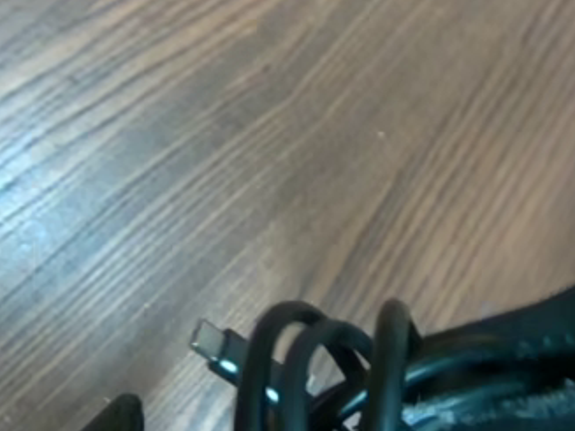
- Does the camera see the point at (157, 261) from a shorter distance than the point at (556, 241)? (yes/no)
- Yes.
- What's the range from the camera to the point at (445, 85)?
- 14 in.
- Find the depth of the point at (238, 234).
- 11 in.
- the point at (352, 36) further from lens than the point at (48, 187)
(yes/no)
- Yes.
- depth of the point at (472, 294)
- 13 in.
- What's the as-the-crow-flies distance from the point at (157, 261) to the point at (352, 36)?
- 7 in.
